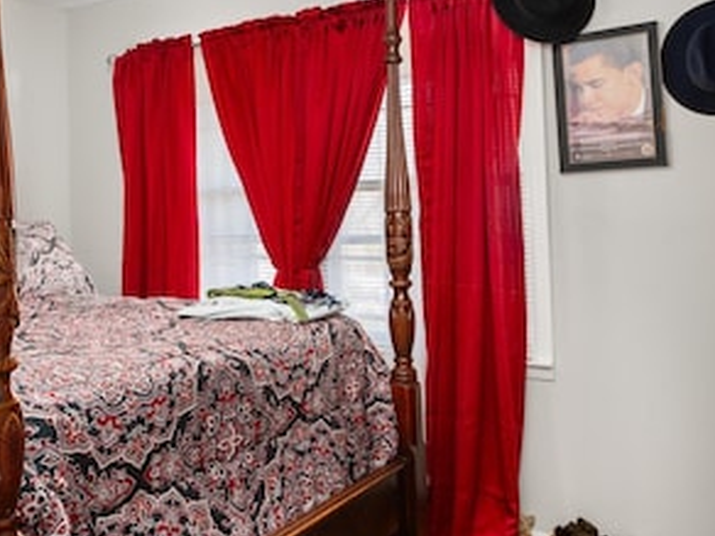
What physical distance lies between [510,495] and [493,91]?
149 cm

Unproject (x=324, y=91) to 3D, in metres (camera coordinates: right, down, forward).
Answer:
(-0.15, -0.76, 3.36)

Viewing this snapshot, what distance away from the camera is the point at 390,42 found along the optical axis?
103 inches

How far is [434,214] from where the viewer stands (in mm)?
3181

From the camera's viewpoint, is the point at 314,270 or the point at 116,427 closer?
the point at 116,427

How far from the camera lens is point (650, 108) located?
291 centimetres

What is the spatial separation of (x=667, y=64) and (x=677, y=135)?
24 cm

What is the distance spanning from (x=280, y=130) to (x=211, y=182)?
0.50 meters

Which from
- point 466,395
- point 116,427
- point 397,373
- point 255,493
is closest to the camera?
point 116,427

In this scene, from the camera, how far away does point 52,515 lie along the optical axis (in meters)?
1.38

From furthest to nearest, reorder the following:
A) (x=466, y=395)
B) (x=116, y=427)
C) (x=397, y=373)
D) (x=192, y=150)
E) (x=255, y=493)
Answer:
1. (x=192, y=150)
2. (x=466, y=395)
3. (x=397, y=373)
4. (x=255, y=493)
5. (x=116, y=427)

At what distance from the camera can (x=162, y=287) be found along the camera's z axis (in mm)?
3799

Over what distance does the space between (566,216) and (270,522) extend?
164cm

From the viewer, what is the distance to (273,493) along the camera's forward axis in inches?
82.1

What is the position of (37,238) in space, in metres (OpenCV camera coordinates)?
(-1.41, -0.12, 3.29)

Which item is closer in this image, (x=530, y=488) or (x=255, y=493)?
(x=255, y=493)

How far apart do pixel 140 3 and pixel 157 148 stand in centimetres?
80

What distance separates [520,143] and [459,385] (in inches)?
37.3

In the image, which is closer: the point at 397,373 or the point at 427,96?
the point at 397,373

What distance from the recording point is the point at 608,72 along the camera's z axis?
295 cm

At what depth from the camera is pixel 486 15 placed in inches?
120

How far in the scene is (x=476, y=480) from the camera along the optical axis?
3172 mm

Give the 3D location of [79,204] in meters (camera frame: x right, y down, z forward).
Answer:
(-1.53, -0.35, 4.14)
